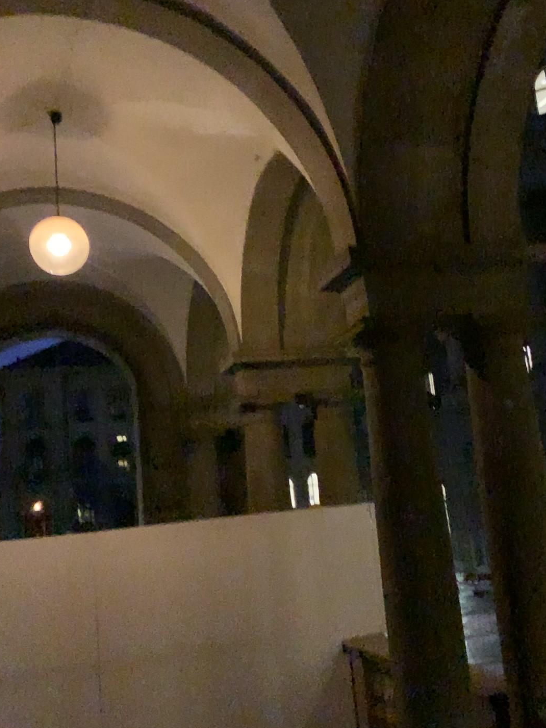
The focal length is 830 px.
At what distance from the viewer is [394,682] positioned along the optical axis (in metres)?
4.41

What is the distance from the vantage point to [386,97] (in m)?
4.58

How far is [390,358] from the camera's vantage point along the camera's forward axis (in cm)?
459

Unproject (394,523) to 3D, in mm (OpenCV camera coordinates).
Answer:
(646, 840, 4452)

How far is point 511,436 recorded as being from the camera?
4749 mm

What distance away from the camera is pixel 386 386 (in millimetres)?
4564

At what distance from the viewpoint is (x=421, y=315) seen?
470 centimetres

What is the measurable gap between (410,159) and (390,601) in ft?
8.06

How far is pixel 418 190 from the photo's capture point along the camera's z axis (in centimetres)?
480

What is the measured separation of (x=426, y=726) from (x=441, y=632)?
18.1 inches

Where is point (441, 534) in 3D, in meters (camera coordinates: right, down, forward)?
(0.92, 0.93, 4.59)

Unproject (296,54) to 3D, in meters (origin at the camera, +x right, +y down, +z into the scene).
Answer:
(0.13, -1.71, 4.52)

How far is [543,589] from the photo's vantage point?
4.55 metres

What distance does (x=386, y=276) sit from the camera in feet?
15.2
